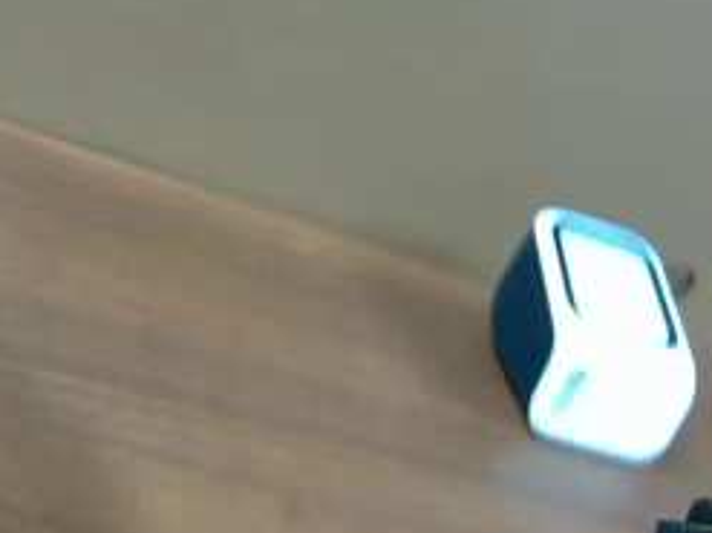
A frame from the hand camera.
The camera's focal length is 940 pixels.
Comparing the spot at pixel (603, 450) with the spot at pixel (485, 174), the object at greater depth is the spot at pixel (485, 174).
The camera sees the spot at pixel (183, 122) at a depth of 60.8 cm.
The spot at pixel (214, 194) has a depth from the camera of 62.4 cm.
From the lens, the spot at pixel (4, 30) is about 56.4 cm away.
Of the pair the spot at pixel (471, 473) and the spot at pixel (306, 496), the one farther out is the spot at pixel (471, 473).
